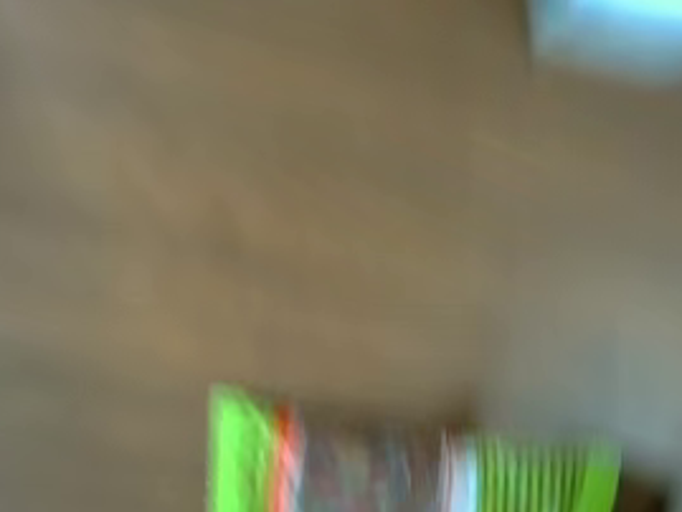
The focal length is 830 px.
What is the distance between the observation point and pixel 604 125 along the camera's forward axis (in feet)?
1.277

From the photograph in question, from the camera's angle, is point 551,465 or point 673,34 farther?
point 673,34

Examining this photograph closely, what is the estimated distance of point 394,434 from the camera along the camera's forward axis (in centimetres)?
36.6

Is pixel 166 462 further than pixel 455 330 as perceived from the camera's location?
No

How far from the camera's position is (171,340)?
13.45 inches

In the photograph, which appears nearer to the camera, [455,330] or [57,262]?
[57,262]

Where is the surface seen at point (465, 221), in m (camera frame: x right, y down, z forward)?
(0.057, -0.015, 0.373)

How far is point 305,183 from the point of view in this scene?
0.354 metres

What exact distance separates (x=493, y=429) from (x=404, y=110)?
152mm

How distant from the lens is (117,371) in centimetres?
33.6

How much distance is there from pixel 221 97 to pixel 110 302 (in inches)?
3.74

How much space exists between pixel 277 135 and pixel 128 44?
69mm

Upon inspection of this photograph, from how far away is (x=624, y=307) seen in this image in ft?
1.294

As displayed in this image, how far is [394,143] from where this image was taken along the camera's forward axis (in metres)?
0.363

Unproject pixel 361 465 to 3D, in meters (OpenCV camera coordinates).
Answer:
(0.009, 0.092, 0.363)

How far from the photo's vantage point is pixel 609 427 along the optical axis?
0.394 meters

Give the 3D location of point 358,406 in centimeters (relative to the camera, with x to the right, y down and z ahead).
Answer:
(0.8, 6.6, 36.2)

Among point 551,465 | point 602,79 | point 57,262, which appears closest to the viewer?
point 57,262

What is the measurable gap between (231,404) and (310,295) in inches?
2.22

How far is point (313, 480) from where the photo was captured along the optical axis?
1.172 feet

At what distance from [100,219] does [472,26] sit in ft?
0.600

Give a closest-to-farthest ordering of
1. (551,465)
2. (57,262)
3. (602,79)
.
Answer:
(57,262), (551,465), (602,79)

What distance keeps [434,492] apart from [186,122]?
0.637 ft
